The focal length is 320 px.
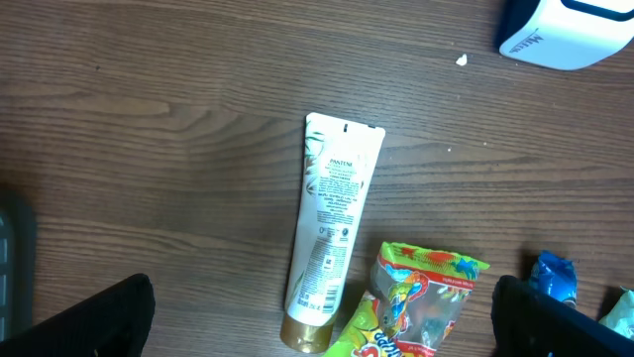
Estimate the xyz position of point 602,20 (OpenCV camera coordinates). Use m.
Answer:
(0.234, -0.131, 0.262)

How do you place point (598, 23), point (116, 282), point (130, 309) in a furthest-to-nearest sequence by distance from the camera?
point (116, 282)
point (598, 23)
point (130, 309)

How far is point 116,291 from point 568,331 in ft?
0.33

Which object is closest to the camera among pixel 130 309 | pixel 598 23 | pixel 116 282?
pixel 130 309

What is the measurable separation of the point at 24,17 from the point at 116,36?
83 millimetres

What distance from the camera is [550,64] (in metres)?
0.32

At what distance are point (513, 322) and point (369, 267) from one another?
252 millimetres

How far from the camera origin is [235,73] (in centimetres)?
31.0

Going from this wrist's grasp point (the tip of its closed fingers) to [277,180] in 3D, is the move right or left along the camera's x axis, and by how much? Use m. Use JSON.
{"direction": "left", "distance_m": 0.039}

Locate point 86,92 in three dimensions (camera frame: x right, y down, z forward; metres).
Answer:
(-0.221, -0.083, 0.304)

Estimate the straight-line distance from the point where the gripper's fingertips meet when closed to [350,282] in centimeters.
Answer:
24.8

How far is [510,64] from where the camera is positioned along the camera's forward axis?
12.75 inches

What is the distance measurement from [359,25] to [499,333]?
0.30 m

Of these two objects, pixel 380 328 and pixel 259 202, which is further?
pixel 259 202

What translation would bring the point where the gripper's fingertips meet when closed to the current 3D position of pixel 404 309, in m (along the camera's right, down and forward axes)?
(0.074, 0.076, 0.175)

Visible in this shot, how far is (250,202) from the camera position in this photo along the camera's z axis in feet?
1.05

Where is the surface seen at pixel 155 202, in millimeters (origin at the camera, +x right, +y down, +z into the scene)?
(-160, 23, 314)

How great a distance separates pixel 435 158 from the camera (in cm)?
32.6

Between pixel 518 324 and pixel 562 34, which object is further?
pixel 562 34

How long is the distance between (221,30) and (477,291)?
372mm

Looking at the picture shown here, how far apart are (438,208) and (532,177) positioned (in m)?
0.11

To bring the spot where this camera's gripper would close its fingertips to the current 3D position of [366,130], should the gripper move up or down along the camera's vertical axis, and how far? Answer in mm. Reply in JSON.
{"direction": "up", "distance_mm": 81}

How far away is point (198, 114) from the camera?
311 mm

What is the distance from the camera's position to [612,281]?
346 millimetres

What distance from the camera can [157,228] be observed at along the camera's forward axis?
0.32 m

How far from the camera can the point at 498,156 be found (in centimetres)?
33.0
